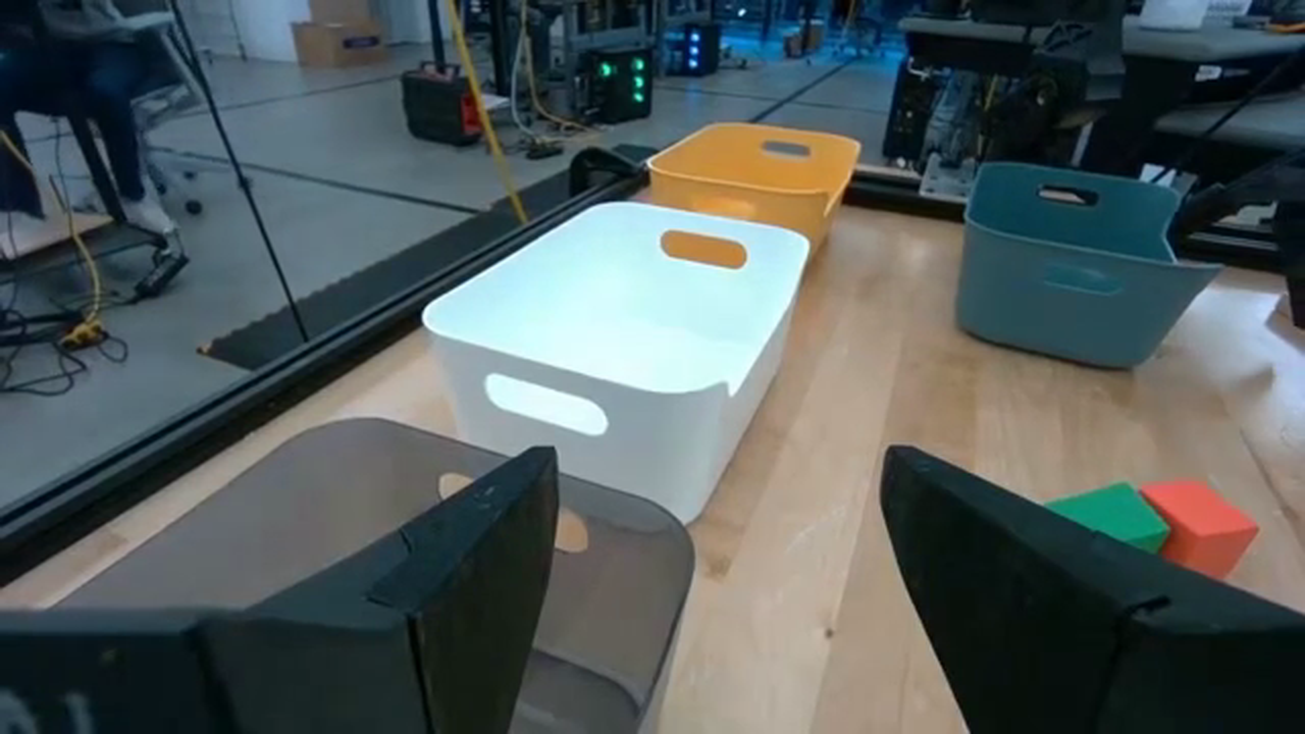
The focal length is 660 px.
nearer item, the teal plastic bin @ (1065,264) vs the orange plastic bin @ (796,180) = The teal plastic bin
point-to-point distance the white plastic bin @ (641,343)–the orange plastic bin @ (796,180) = 30.2 cm
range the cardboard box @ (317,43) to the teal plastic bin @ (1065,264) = 596.8 cm
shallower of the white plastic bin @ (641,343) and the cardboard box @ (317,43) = The white plastic bin
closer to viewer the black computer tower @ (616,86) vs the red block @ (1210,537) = The red block
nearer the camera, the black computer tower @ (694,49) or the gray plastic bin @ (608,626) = The gray plastic bin
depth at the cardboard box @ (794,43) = 537.4 cm
